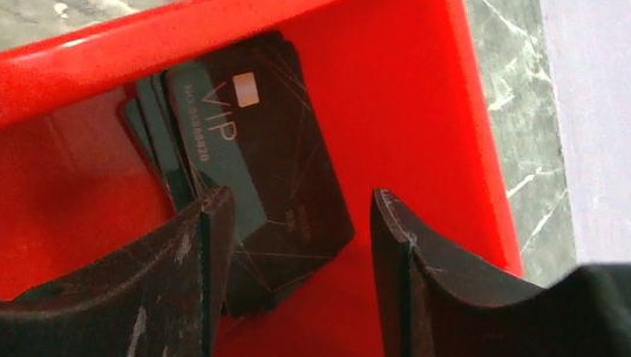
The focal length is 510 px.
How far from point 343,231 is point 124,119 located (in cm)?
9.9

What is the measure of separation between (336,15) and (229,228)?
77 millimetres

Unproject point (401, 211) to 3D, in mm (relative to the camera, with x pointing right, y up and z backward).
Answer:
(21, -8, -123)

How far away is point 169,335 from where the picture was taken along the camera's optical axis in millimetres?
91

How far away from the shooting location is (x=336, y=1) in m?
0.113

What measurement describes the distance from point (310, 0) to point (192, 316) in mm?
70

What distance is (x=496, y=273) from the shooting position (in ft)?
0.275

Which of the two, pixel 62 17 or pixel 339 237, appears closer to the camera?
pixel 62 17

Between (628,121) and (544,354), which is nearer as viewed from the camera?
(544,354)

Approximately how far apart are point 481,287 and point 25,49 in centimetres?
7.5

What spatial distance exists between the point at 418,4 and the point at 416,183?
64 millimetres

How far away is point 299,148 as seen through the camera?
19.4 cm

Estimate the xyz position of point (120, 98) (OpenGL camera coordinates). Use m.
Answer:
(-0.061, 0.025, -0.158)

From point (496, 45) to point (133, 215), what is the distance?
0.797ft

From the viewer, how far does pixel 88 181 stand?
0.502ft

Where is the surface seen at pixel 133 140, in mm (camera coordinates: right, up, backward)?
(-58, 12, -161)

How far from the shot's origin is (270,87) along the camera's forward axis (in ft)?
0.599

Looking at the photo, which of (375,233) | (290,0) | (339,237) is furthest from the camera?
(339,237)

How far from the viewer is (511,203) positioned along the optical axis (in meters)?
0.329

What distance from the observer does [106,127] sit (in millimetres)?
155

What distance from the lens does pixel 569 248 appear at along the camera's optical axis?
0.392 metres

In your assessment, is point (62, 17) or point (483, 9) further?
point (483, 9)

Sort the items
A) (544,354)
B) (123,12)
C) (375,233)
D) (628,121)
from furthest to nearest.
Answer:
(628,121)
(123,12)
(375,233)
(544,354)
